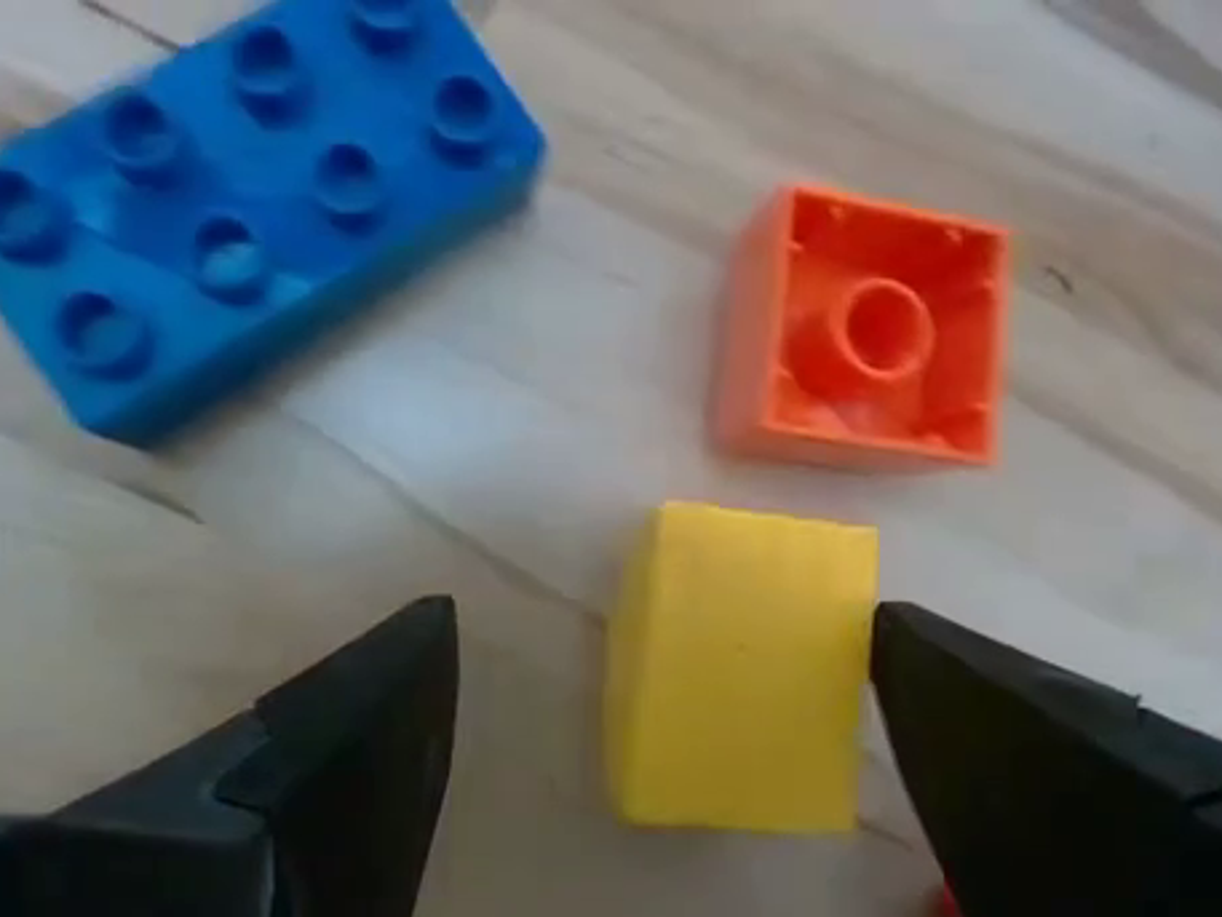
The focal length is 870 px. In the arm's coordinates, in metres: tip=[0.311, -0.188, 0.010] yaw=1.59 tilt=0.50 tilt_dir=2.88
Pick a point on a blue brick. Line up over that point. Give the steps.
Blue brick: at (233, 199)
Going straight down, the gripper lands at: (683, 633)
Error right in the picture ≈ -0.055 m
Error up in the picture ≈ 0.050 m
Picture right, in the arm's axes = (cos(yaw), sin(yaw)) = (cos(1.59), sin(1.59)) = (-0.019, 1.000)
Picture up, in the arm's axes = (-sin(yaw), cos(yaw)) = (-1.000, -0.019)
Move = error right × picture right + error up × picture up = -0.055 × (-0.019, 1.000) + 0.050 × (-1.000, -0.019) = (-0.049, -0.056) m
New position = tip + move = (0.311, -0.188) + (-0.049, -0.056) = (0.262, -0.244) m
Distance to move = √((-0.049)² + (-0.056)²) = 0.074 m
Lined up to begin with (within 0.02 m)? 0.074 ≥ 0.02, so no
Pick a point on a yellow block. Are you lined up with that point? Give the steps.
Yellow block: at (742, 664)
Going straight down, the gripper lands at: (683, 633)
Error right in the picture ≈ 0.006 m
Error up in the picture ≈ -0.003 m
Picture right, in the arm's axes = (cos(yaw), sin(yaw)) = (cos(1.59), sin(1.59)) = (-0.019, 1.000)
Picture up, in the arm's axes = (-sin(yaw), cos(yaw)) = (-1.000, -0.019)
Move = error right × picture right + error up × picture up = 0.006 × (-0.019, 1.000) + (-0.003) × (-1.000, -0.019) = (0.003, 0.006) m
New position = tip + move = (0.311, -0.188) + (0.003, 0.006) = (0.314, -0.182) m
Distance to move = √(0.003² + 0.006²) = 0.007 m
Lined up (within 0.02 m)? 0.007 < 0.02, so yes
